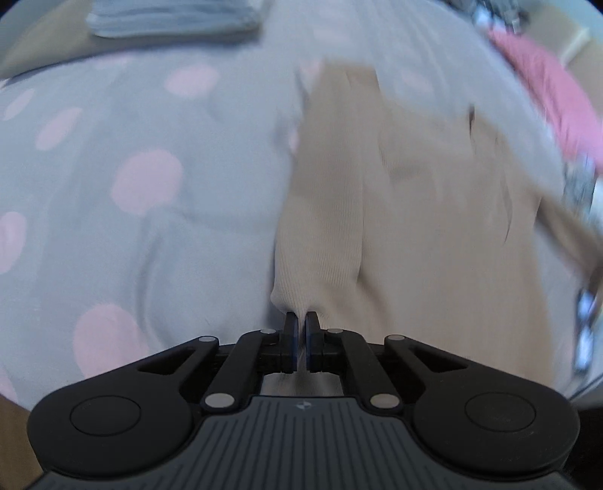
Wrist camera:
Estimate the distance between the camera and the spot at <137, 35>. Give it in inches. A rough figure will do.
11
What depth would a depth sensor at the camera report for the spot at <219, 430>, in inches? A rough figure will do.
2
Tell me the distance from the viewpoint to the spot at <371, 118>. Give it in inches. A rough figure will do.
12
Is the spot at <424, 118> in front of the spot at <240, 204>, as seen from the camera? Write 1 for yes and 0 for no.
0
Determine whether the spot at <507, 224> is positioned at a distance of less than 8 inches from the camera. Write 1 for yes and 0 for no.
0
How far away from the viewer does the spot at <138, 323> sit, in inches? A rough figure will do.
7
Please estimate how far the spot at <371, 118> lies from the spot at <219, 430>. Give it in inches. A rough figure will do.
14
